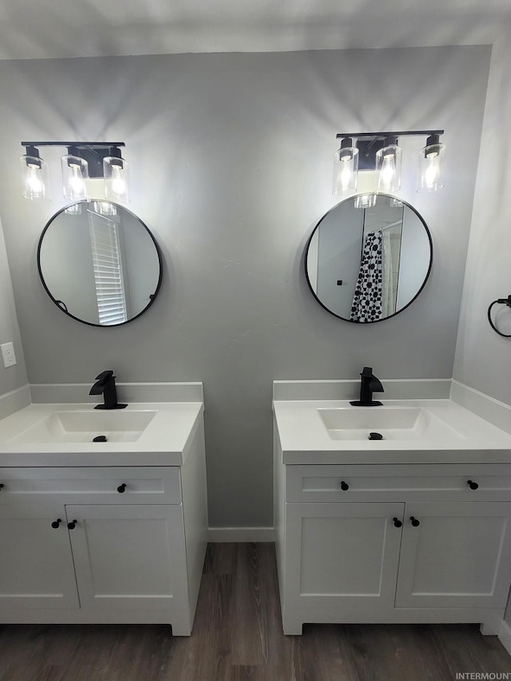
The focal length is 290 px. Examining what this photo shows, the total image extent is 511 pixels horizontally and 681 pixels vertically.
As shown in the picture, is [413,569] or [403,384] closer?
[413,569]

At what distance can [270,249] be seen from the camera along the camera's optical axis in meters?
1.45

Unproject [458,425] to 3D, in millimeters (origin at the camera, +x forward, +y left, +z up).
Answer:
(1306, -899, -377)

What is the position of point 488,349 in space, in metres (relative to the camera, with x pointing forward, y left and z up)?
(1.33, -1.05, -0.04)

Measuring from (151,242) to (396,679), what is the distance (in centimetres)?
209

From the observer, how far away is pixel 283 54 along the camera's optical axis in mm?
1315

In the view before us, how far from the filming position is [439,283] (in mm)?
1481

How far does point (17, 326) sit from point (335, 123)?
185cm

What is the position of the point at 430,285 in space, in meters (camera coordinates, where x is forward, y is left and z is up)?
(1.48, -0.88, 0.28)

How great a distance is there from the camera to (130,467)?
1.12 metres

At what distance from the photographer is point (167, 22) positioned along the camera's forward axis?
46.0 inches

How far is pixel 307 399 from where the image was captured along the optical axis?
1.58 m

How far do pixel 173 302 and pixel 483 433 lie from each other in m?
1.51

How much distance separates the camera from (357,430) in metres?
1.49

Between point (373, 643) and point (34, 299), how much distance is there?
2.23 metres

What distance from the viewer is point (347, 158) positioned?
1244 mm

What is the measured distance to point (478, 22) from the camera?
1193mm

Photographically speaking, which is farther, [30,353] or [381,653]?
[30,353]

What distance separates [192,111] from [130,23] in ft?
1.15

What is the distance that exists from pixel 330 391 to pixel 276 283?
641mm
